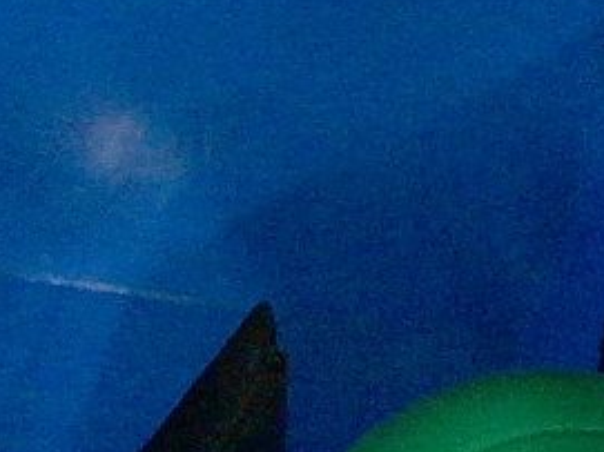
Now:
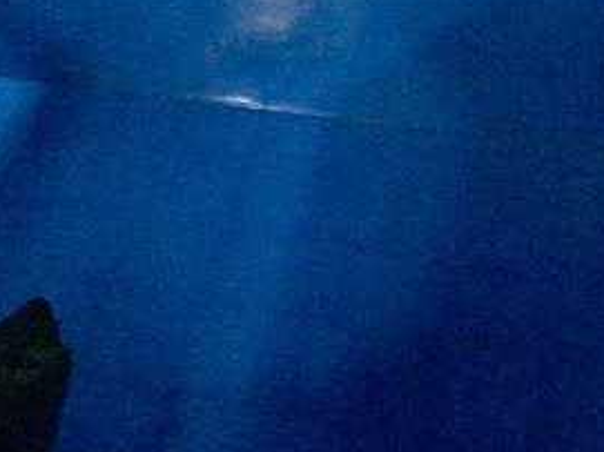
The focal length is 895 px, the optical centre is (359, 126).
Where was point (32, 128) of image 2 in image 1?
out of view
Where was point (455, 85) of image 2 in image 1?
[264, 262]
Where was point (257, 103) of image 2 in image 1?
[58, 278]
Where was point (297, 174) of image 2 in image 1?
[97, 352]
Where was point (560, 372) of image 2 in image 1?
out of view
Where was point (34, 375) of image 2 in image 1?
on the gripper
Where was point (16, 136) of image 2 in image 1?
out of view
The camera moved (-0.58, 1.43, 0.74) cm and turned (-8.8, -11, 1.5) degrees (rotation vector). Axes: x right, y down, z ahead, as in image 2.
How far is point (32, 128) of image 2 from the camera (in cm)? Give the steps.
Match in image 1: out of view, so can't triangulate
Estimated depth ≈ 37.3 cm
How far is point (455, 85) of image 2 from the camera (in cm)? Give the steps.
Match in image 1: (264, 262)
Lens distortion: small
Without the rotation = (264, 262) rotated by (8.8, 11, -1.5) degrees = (439, 123)
Parallax in y = 123 - 85 = 38 px
Pixels from centre = 123 - 126 = -3 px
Depth = (focal length * move down - pixels from centre * move ahead) / parallax = (895 * 1.43 - (-3) * 0.74) / 38 = (1279.85 - (-2.22)) / 38 = 1282.07 / 38 = 33.7 cm
